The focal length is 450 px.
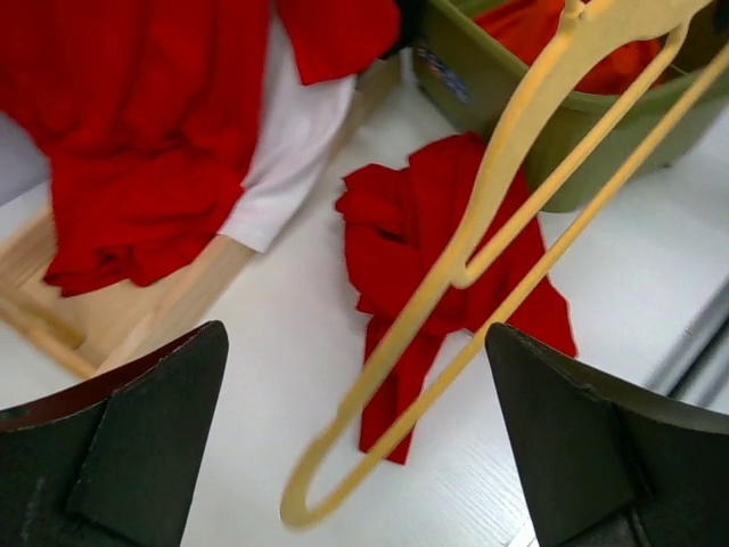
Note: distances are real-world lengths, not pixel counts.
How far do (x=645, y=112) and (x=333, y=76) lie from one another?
284 millimetres

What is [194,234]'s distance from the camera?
487 mm

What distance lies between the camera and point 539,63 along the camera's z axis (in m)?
0.144

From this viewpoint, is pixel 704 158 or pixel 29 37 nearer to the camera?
pixel 29 37

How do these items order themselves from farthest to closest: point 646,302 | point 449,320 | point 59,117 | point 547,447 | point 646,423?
point 59,117
point 646,302
point 449,320
point 547,447
point 646,423

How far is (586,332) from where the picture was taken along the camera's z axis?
0.428 m

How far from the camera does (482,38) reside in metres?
0.418

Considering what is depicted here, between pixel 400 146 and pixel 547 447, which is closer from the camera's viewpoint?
pixel 547 447

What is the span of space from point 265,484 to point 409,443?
0.129 meters

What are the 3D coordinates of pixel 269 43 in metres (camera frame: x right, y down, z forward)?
(-0.102, -0.245, 0.462)

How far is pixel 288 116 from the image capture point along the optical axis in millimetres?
495

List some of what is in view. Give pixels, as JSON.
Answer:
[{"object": "hanger", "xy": [299, 496]}]

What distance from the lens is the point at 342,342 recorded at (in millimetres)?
446

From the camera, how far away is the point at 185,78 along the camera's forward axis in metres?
0.448

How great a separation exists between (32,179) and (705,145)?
0.883 m

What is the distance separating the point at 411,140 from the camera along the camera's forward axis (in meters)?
0.589

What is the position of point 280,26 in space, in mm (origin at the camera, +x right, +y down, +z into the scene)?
(-88, -258, 453)

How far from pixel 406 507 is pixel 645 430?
338 millimetres
